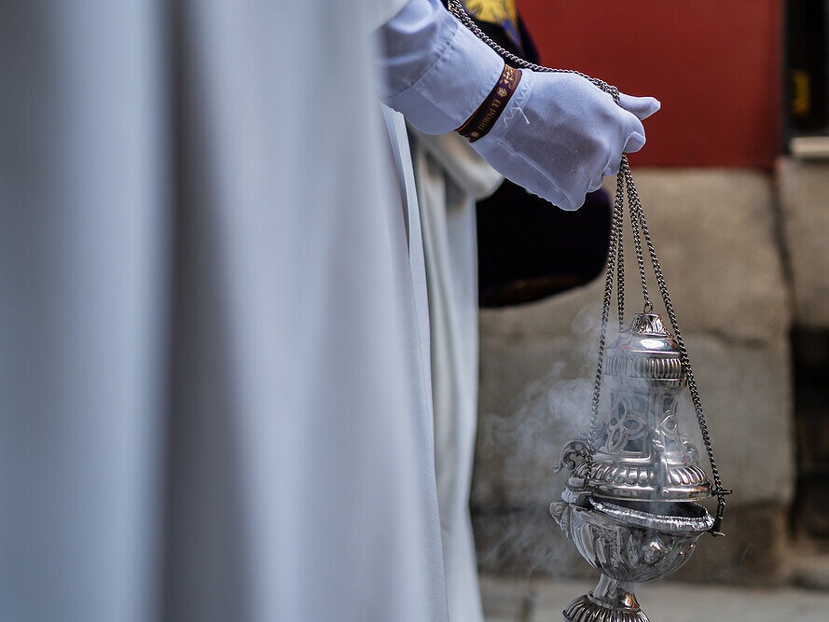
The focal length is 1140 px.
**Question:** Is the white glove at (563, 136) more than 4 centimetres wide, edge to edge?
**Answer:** yes

